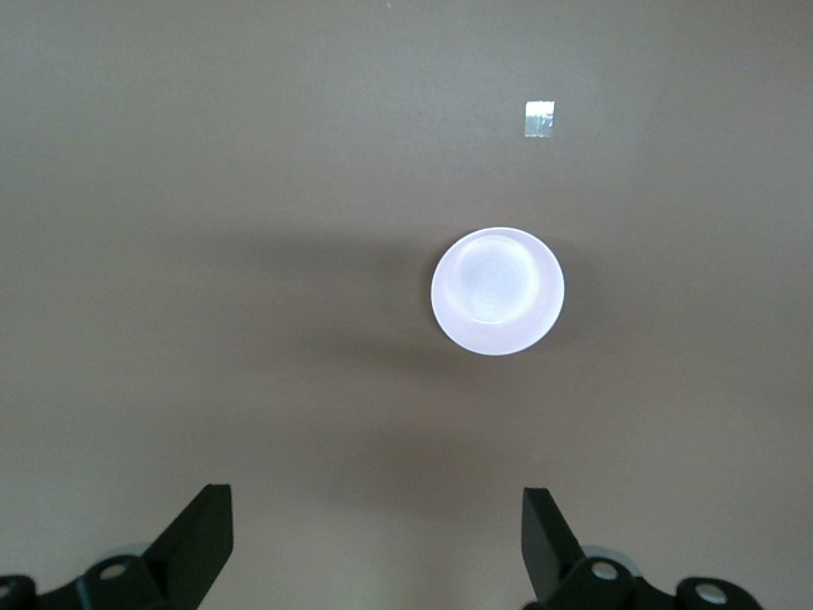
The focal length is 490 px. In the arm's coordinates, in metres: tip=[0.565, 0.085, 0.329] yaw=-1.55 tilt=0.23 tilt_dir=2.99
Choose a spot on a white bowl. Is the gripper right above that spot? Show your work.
White bowl: pixel (498, 282)
Spot straight below the gripper: (412, 266)
Offset right in the picture ≈ 0.084 m
Offset up in the picture ≈ -0.016 m
Picture right, in the arm's axes = (cos(yaw), sin(yaw)) = (cos(-1.55), sin(-1.55)) = (0.021, -1.000)
Picture up, in the arm's axes = (-sin(yaw), cos(yaw)) = (1.000, 0.021)
Move = offset right × picture right + offset up × picture up = 0.084 × (0.021, -1.000) + (-0.016) × (1.000, 0.021) = (-0.014, -0.084) m
Target = tip + move = (0.565, 0.085) + (-0.014, -0.084) = (0.551, 0.001) m
Distance to move = √((-0.014)² + (-0.084)²) = 0.085 m
Lined up (within 0.02 m)? 0.085 ≥ 0.02, so no
